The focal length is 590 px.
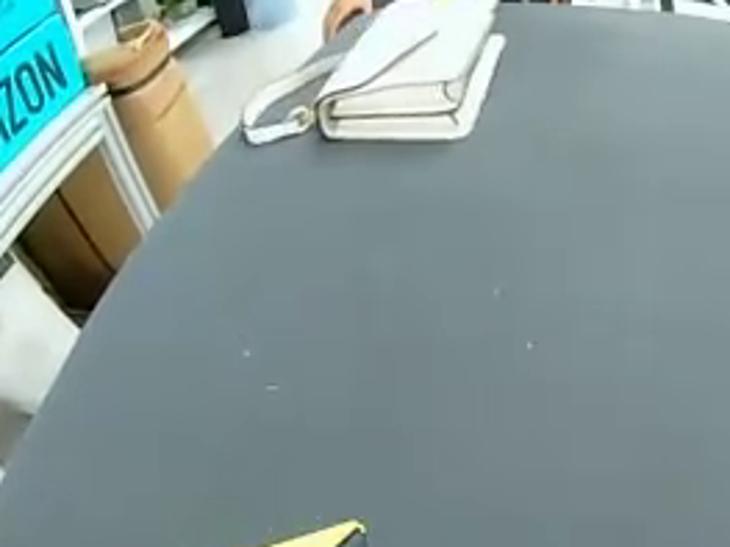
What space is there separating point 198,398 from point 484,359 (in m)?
0.18

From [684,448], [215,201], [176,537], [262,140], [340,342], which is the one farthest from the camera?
[262,140]

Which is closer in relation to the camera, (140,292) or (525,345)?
(525,345)

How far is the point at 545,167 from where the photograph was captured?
436 millimetres

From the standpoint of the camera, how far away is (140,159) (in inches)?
41.98

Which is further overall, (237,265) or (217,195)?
(217,195)

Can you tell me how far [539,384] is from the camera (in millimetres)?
298

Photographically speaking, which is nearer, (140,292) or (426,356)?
(426,356)

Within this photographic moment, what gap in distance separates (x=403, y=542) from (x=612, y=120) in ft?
1.28

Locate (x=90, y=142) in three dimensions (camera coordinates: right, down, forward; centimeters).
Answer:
(-49.5, -22.6, 93.2)

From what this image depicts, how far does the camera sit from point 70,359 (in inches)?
16.49

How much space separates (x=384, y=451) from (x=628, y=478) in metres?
0.12

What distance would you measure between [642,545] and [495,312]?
16.2cm

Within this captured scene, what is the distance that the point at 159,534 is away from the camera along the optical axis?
11.58 inches

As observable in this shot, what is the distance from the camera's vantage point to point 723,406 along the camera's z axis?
25.6 centimetres

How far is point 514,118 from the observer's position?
0.50 meters

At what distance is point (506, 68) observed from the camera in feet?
1.90

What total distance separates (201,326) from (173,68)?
2.731 ft

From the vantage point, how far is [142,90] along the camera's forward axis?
99.6 centimetres

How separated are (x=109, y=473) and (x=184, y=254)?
19.1 cm

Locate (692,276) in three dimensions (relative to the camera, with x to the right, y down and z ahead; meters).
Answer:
(0.201, -0.001, 0.323)

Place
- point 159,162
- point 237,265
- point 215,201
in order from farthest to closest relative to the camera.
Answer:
1. point 159,162
2. point 215,201
3. point 237,265

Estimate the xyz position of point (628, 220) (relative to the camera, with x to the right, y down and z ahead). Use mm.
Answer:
(178, -39, 373)
